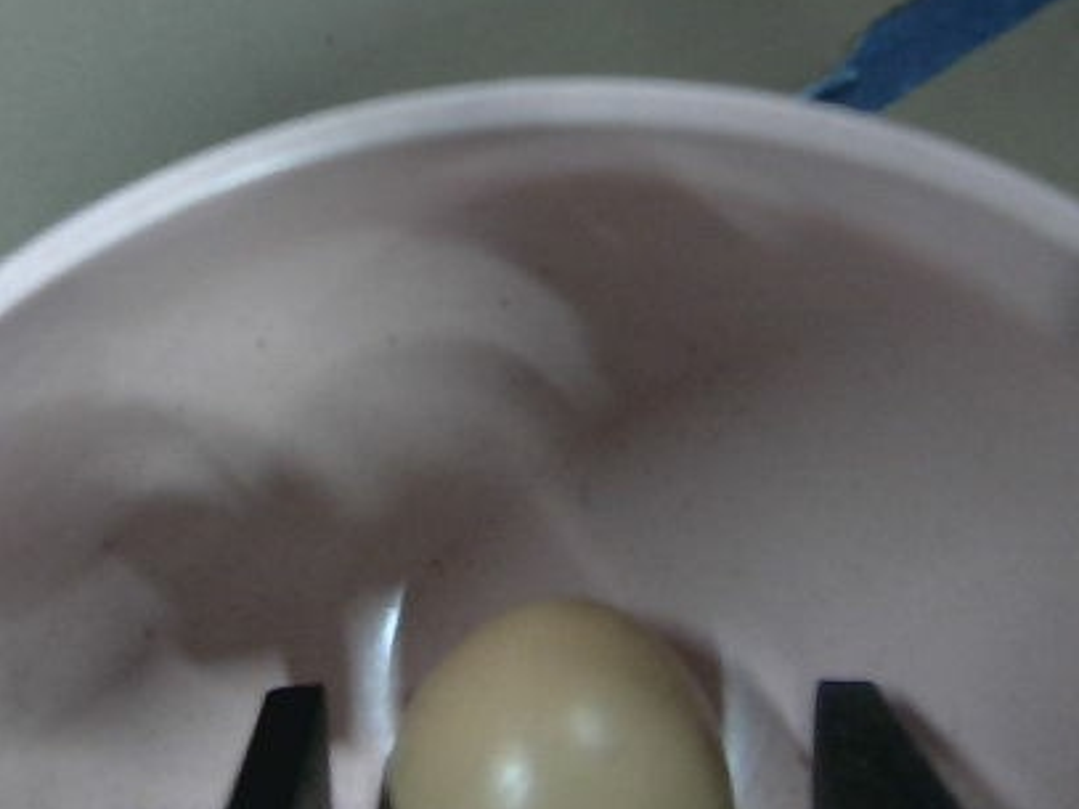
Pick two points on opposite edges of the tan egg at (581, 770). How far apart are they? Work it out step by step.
Real span: about 3.8 cm
Opposite edges: (388, 770), (727, 770)
Apparent span = 727 - 388 = 339 px
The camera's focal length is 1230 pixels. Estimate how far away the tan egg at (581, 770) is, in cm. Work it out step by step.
Depth = focal length * real span / apparent span = 1230 * 3.8 / 339 = 13.8 cm
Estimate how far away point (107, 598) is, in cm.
14.3
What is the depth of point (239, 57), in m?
0.16
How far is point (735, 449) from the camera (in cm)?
15.2
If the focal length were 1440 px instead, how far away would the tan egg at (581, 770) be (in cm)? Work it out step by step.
Depth = focal length * real span / apparent span = 1440 * 3.8 / 339 = 16.1 cm
